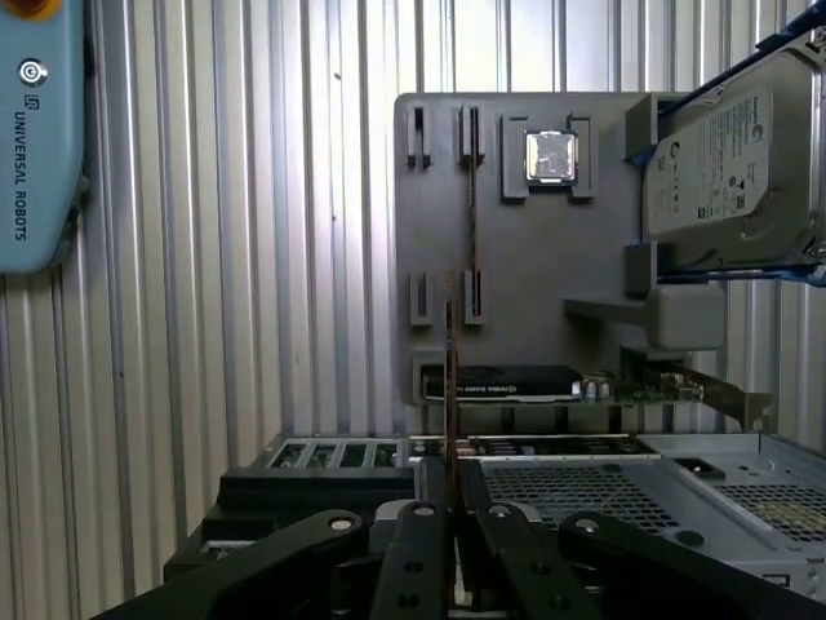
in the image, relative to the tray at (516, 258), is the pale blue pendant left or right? Left
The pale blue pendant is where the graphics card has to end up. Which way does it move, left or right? Left
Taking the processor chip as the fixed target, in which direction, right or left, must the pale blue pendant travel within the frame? Right
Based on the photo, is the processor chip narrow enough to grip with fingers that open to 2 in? Yes
